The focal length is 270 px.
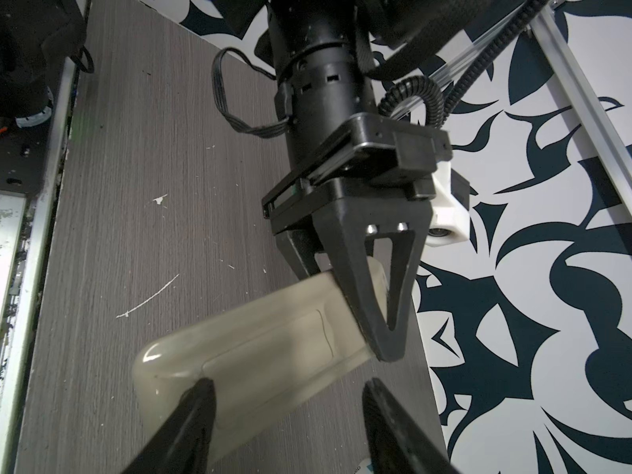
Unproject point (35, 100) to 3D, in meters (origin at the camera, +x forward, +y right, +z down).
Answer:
(0.241, -0.283, -0.130)

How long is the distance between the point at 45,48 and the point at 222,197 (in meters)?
0.23

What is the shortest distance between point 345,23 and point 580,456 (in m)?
0.74

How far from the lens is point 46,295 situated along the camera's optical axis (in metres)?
0.23

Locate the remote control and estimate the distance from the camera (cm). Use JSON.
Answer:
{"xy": [256, 360], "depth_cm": 10.4}

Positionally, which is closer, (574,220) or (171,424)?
(171,424)

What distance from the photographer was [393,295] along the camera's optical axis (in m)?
0.15

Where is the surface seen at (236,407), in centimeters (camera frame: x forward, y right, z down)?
(9.6, -3.0, 6.0)

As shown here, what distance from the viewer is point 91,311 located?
9.95 inches

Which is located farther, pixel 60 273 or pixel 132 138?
pixel 132 138

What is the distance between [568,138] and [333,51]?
651 mm

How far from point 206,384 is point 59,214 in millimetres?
305

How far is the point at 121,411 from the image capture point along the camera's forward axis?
24.6 centimetres

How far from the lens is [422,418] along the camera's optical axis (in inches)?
23.16

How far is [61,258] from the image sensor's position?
0.25m

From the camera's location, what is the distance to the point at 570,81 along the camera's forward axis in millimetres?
557

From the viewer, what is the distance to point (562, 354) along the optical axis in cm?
54.2

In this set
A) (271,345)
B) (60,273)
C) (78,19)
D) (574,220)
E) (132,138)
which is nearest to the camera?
(271,345)
